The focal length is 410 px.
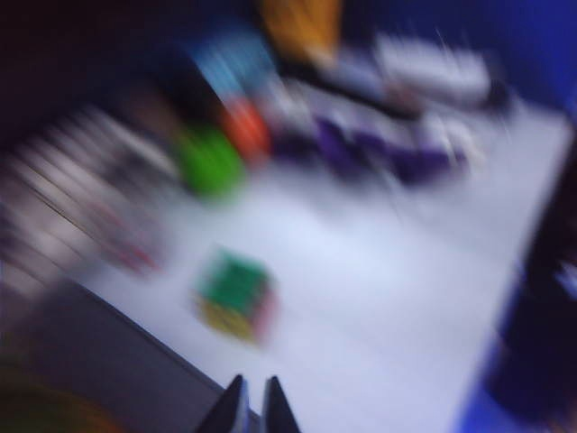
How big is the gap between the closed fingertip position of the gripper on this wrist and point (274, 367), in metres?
0.314

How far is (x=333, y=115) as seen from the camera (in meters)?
0.533

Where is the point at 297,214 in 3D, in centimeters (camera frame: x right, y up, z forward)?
(0.2, 0.4, 52.3)

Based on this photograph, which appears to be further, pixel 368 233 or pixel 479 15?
pixel 479 15

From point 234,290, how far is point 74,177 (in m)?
0.263

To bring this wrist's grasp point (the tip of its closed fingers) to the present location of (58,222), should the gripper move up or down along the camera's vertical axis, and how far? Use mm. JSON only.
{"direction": "up", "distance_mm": 33}

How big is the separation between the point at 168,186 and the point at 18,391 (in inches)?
13.69

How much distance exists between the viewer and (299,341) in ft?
1.339

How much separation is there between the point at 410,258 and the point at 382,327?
98 mm

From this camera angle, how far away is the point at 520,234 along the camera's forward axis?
502mm

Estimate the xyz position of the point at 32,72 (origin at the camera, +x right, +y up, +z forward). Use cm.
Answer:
(-32.7, 18.0, 50.8)

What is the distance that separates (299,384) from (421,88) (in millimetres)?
468

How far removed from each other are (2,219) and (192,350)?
0.835 feet

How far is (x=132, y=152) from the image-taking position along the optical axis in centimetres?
52.3

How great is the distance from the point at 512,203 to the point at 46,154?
1.943 feet

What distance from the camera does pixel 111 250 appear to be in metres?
0.440

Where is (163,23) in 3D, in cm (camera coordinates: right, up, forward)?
(-20.6, 30.0, 63.8)

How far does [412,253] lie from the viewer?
481 millimetres

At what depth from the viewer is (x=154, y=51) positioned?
0.647m

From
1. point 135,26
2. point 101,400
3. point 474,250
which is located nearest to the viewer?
point 101,400

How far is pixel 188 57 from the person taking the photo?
63.0 centimetres

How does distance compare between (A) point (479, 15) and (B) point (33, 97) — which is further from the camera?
(A) point (479, 15)

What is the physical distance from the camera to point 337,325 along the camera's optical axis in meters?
0.420

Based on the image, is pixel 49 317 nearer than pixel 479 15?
Yes

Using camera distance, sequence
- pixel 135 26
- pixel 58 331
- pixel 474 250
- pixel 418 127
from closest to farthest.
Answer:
pixel 58 331 < pixel 474 250 < pixel 418 127 < pixel 135 26

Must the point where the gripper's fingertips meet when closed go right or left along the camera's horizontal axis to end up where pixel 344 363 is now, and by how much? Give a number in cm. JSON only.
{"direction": "right", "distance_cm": 5.6}

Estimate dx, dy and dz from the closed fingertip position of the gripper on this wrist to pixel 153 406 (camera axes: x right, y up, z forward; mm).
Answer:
(-110, -120, 250)
